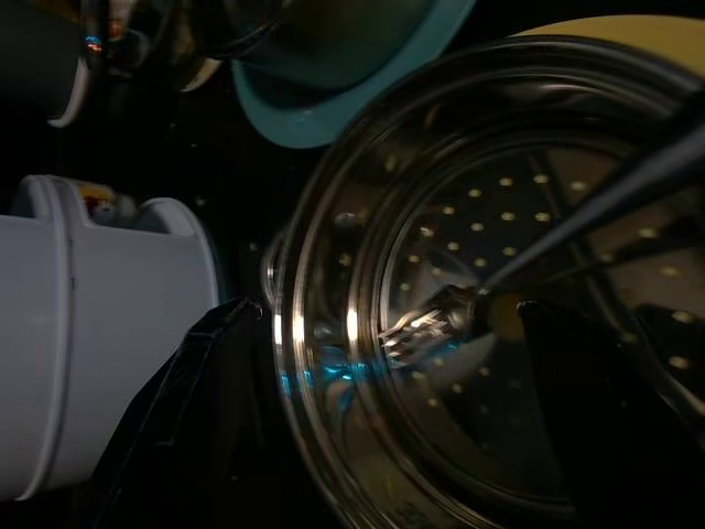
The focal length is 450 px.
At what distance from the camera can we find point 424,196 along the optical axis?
209mm

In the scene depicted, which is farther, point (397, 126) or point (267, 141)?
point (267, 141)

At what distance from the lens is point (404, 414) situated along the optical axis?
0.211m

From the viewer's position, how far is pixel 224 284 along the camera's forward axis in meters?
0.338

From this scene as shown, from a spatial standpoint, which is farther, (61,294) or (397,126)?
(61,294)

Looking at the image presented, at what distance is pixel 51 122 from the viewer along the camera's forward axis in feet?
1.738

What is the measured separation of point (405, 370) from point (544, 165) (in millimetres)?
109

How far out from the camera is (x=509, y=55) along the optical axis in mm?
148

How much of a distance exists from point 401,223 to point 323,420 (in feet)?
0.326

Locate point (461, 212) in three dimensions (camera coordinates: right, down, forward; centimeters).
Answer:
(4.8, -2.2, 20.2)

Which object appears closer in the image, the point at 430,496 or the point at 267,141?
the point at 430,496

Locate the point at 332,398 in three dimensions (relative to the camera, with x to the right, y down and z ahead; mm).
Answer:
(-11, 66, 213)

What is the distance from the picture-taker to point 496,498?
0.578ft

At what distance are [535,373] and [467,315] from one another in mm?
93

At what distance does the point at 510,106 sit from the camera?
0.552 ft

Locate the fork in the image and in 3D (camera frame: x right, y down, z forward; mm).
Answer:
[424,330], at (32, 32, 207)

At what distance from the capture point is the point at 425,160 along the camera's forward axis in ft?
0.654

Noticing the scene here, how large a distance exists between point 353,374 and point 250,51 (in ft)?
0.547
